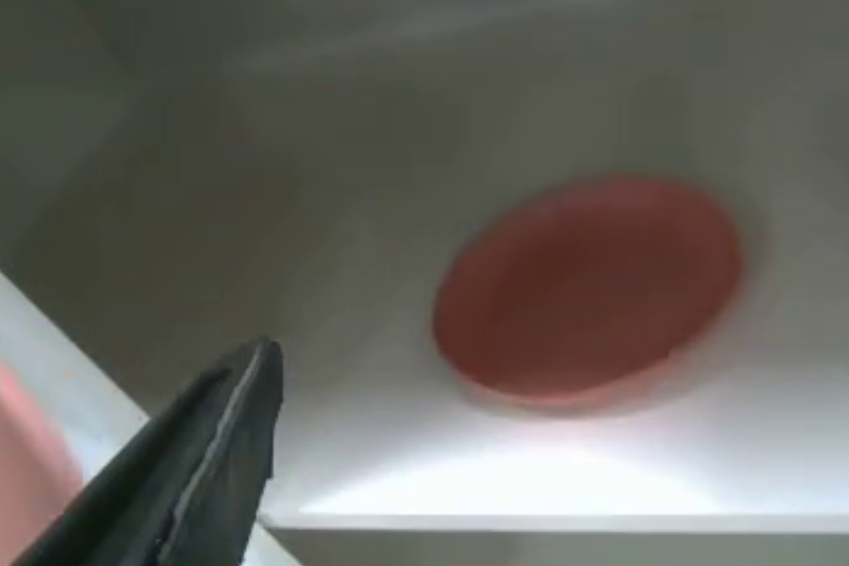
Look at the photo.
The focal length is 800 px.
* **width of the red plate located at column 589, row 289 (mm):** 169
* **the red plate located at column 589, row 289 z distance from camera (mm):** 436
